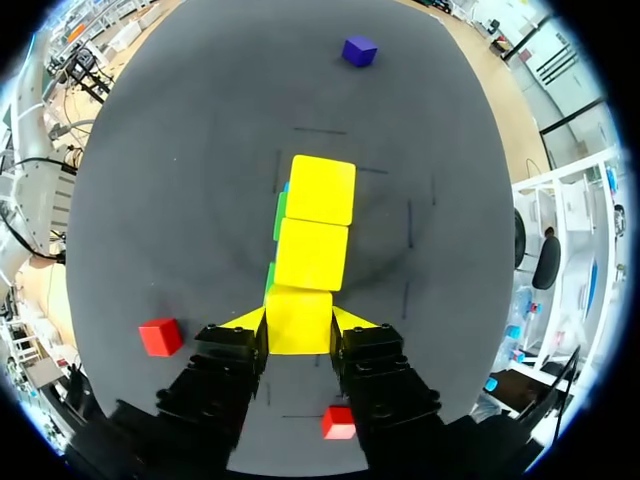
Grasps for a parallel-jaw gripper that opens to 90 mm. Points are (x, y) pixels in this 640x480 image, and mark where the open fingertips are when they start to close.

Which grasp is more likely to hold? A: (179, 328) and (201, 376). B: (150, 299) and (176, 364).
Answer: B

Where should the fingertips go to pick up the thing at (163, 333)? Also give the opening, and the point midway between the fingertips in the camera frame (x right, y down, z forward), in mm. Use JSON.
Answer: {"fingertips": [[152, 308], [174, 357]], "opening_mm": 55, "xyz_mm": [-144, 101, 159]}

